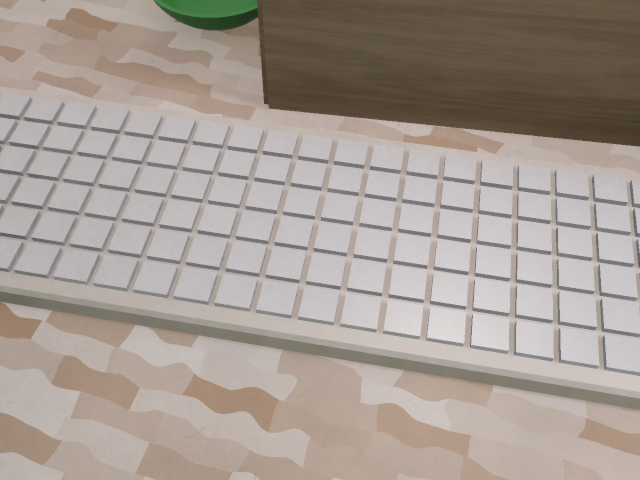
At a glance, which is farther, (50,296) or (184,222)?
(184,222)

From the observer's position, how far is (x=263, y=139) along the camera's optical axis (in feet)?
1.25

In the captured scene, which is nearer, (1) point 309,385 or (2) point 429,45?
(1) point 309,385

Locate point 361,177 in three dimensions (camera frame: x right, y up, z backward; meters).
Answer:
(0.021, 0.032, -0.362)

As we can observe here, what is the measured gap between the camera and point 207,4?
46.9 cm

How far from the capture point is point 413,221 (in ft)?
1.13

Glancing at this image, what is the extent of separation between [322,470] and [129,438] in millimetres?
82

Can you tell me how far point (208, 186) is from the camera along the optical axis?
1.182 feet

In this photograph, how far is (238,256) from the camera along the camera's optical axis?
0.33m

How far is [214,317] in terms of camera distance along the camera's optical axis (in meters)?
0.32

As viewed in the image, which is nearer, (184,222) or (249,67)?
(184,222)

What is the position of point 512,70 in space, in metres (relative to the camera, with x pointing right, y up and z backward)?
(0.101, 0.089, -0.370)

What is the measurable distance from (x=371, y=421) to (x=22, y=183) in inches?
8.22

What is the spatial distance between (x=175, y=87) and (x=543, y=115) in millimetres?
214

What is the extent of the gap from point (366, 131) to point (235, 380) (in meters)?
0.17

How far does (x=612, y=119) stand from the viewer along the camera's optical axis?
38.7 cm

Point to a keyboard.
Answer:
(324, 243)

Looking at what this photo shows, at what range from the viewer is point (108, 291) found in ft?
1.06
